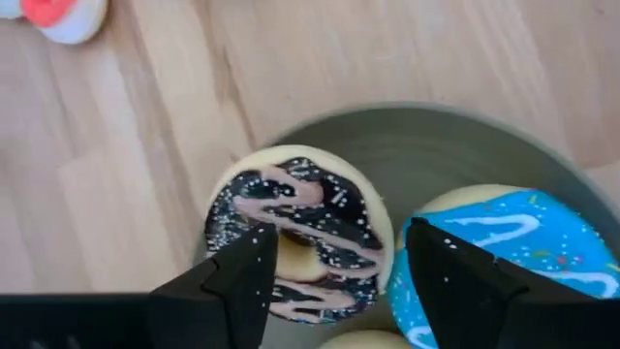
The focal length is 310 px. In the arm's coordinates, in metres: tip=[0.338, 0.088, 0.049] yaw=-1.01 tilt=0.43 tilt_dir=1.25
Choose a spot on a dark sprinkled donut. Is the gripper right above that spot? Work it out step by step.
Dark sprinkled donut: at (294, 228)
Where the gripper would land: (344, 226)
Error right in the picture ≈ -0.019 m
Error up in the picture ≈ -0.001 m
Picture right, in the arm's axes = (cos(yaw), sin(yaw)) = (cos(-1.01), sin(-1.01)) = (0.532, -0.847)
Picture up, in the arm's axes = (-sin(yaw), cos(yaw)) = (0.847, 0.532)
Move = error right × picture right + error up × picture up = -0.019 × (0.532, -0.847) + (-0.001) × (0.847, 0.532) = (-0.011, 0.016) m
Target = tip + move = (0.338, 0.088) + (-0.011, 0.016) = (0.327, 0.104) m
Length of the move = √((-0.011)² + 0.016²) = 0.019 m
Lined up (within 0.02 m)? 0.019 < 0.02, so yes
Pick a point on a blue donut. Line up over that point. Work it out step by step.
Blue donut: at (494, 241)
Where the gripper would land: (344, 226)
Error right in the picture ≈ 0.053 m
Error up in the picture ≈ -0.006 m
Picture right, in the arm's axes = (cos(yaw), sin(yaw)) = (cos(-1.01), sin(-1.01)) = (0.532, -0.847)
Picture up, in the arm's axes = (-sin(yaw), cos(yaw)) = (0.847, 0.532)
Move = error right × picture right + error up × picture up = 0.053 × (0.532, -0.847) + (-0.006) × (0.847, 0.532) = (0.023, -0.048) m
Target = tip + move = (0.338, 0.088) + (0.023, -0.048) = (0.361, 0.040) m
Length of the move = √(0.023² + (-0.048)²) = 0.053 m
Lined up before the move (within 0.02 m)? 0.053 ≥ 0.02, so no
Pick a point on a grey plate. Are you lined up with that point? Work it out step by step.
Grey plate: at (437, 145)
Where the gripper would land: (344, 226)
Error right in the picture ≈ 0.035 m
Error up in the picture ≈ 0.032 m
Picture right, in the arm's axes = (cos(yaw), sin(yaw)) = (cos(-1.01), sin(-1.01)) = (0.532, -0.847)
Picture up, in the arm's axes = (-sin(yaw), cos(yaw)) = (0.847, 0.532)
Move = error right × picture right + error up × picture up = 0.035 × (0.532, -0.847) + 0.032 × (0.847, 0.532) = (0.046, -0.013) m
Target = tip + move = (0.338, 0.088) + (0.046, -0.013) = (0.384, 0.075) m
Length of the move = √(0.046² + (-0.013)²) = 0.048 m
Lined up (within 0.02 m)? 0.048 ≥ 0.02, so no
